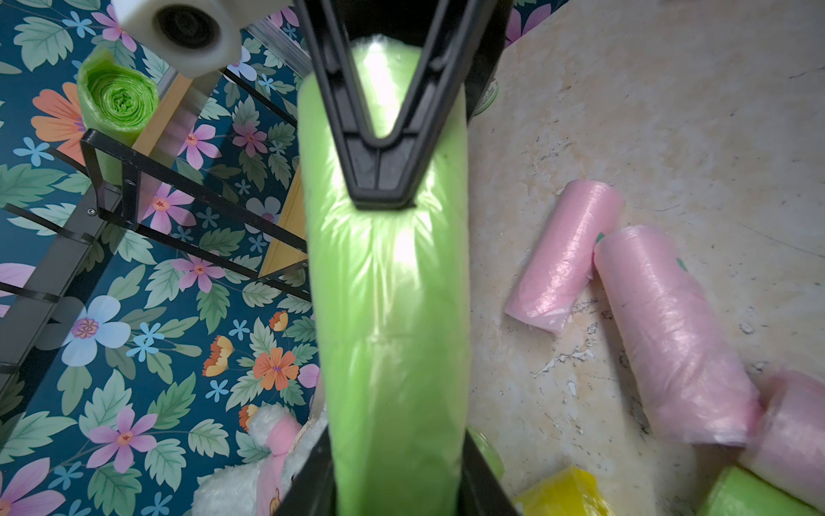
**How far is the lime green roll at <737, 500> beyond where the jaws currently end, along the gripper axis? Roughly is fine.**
0.02 m.

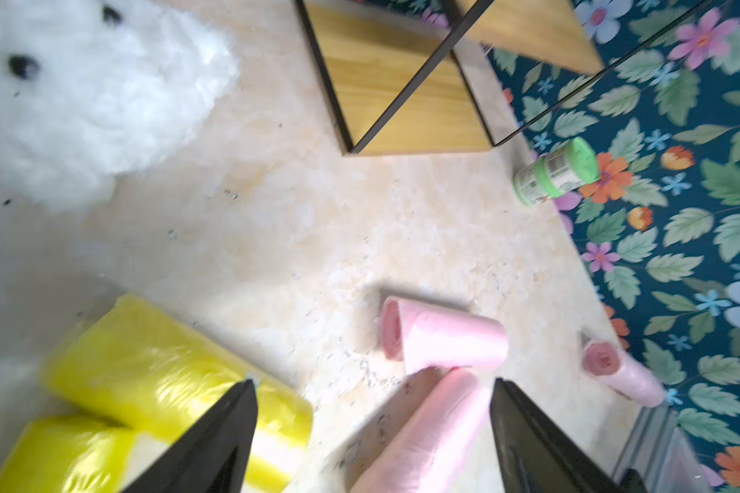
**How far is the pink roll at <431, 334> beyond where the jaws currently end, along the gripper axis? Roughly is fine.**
0.13 m.

